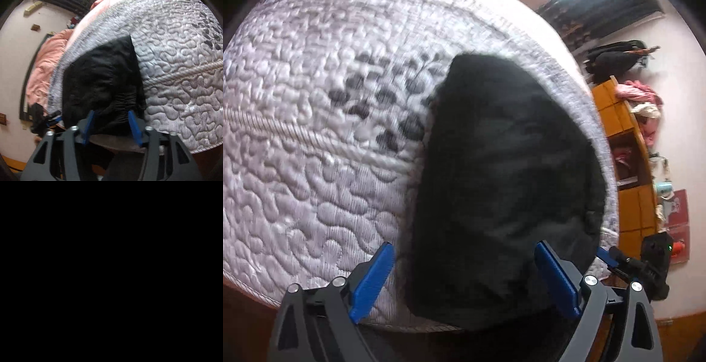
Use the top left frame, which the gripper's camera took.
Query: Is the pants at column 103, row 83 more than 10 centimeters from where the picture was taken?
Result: Yes
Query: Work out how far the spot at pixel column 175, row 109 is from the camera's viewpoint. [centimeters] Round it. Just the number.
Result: 12
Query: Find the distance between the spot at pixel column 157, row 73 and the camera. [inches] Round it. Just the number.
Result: 6
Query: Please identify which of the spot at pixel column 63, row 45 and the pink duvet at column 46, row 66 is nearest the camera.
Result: pink duvet at column 46, row 66
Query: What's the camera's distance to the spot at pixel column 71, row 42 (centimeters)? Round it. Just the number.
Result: 85
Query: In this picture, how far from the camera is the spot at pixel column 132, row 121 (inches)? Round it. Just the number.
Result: 4
